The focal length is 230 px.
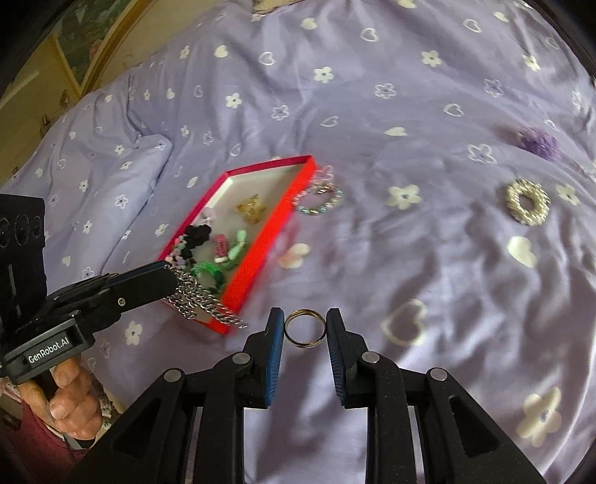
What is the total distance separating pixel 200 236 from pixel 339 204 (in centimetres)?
21.1

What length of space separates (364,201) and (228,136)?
45.0 cm

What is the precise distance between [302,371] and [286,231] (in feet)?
0.570

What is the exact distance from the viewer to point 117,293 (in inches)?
3.98

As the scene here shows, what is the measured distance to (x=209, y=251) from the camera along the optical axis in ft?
1.080

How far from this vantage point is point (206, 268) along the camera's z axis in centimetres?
28.2

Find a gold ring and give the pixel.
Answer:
(305, 328)

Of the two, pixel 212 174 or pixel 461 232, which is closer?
pixel 461 232

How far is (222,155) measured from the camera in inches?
20.70

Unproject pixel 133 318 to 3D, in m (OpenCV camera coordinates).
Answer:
(-0.285, 0.107, 0.295)

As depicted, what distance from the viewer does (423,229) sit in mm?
201

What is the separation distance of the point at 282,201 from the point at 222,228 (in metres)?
0.129

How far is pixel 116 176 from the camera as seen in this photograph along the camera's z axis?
1.734 ft

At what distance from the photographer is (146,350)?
0.244 m

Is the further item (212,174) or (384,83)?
(212,174)

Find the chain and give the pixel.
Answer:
(201,298)

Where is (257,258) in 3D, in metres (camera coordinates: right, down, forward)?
(-0.051, 0.003, 0.254)

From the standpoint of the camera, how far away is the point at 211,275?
11.17 inches

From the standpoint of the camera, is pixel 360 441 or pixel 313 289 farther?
pixel 313 289
